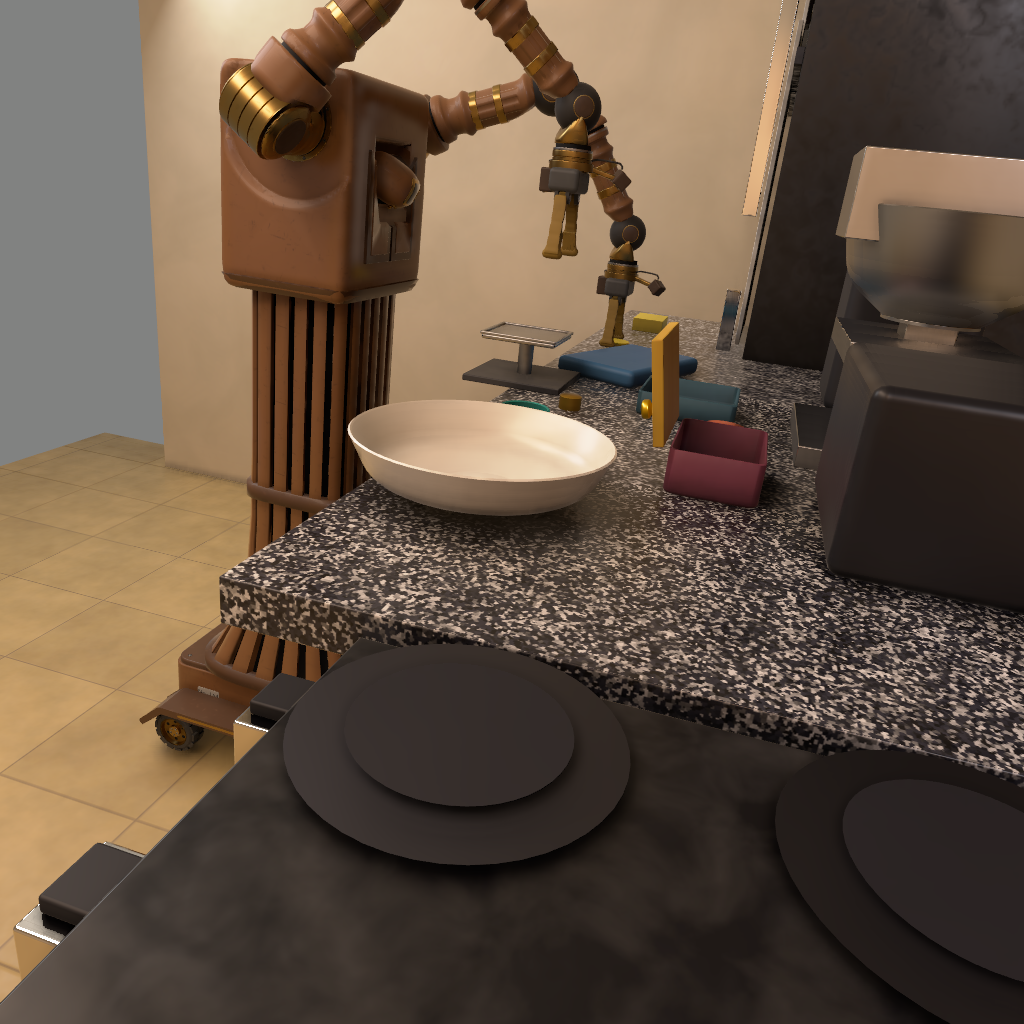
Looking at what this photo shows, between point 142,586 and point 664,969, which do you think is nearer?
point 664,969

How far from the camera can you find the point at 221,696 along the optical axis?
175.0 cm

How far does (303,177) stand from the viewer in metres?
1.313

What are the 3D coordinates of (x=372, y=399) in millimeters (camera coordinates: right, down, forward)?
(-269, -217, 1582)

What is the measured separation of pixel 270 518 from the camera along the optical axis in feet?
5.242

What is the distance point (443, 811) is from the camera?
390 millimetres

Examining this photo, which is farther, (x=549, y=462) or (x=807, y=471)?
(x=807, y=471)

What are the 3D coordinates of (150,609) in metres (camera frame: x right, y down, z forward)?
(-1.021, 0.275, 2.318)

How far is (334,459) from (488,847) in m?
1.218

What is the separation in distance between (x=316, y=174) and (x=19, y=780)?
132.3 centimetres

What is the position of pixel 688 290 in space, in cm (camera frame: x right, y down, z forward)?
(55.0, -69.0, 255.6)

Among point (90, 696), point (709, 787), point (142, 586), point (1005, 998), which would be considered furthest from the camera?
point (142, 586)

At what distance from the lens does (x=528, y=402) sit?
3.679 feet

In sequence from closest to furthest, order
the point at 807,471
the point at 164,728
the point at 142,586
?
1. the point at 807,471
2. the point at 164,728
3. the point at 142,586

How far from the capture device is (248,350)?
3.081 metres

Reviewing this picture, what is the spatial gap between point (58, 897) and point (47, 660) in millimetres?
1950

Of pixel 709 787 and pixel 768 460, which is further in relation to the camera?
pixel 768 460

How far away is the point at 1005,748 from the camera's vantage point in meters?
0.500

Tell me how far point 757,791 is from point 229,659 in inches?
57.86

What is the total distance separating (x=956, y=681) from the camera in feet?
1.866

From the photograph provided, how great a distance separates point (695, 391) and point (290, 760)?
1008mm

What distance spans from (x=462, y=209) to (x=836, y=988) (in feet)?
8.670

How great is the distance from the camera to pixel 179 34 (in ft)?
9.061
